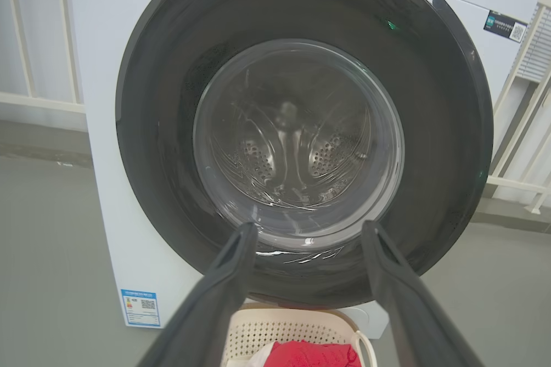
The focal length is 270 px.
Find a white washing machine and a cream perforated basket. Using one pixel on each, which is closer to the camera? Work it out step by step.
White washing machine: at (290, 107), depth ≈ 42.2 cm
Cream perforated basket: at (260, 327), depth ≈ 58.3 cm
Compare the depths: 42.2 < 58.3
Closer to the camera: white washing machine
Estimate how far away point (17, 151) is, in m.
1.132
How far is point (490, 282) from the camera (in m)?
1.064
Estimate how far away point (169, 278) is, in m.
0.536
